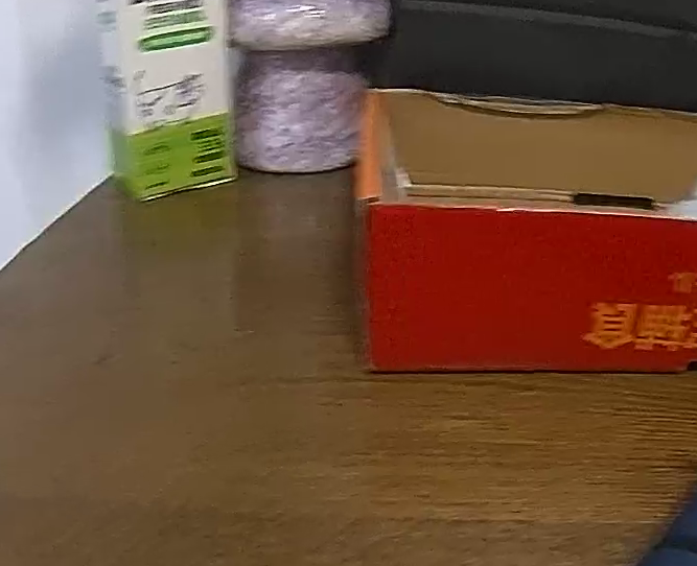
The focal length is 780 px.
| pixel (246, 4) depth | 512 millimeters |
| front-most of pixel (467, 485), pixel (315, 184) | pixel (467, 485) |
| pixel (285, 203) distance from viewpoint | 509 millimeters |
| camera range to pixel (681, 415) | 282 millimeters |
| which nearer pixel (254, 367) or pixel (30, 314) | pixel (254, 367) |
| pixel (254, 367) distance from pixel (246, 4) | 297 millimeters |
| pixel (315, 184) to pixel (30, 314) dist | 228 millimeters |
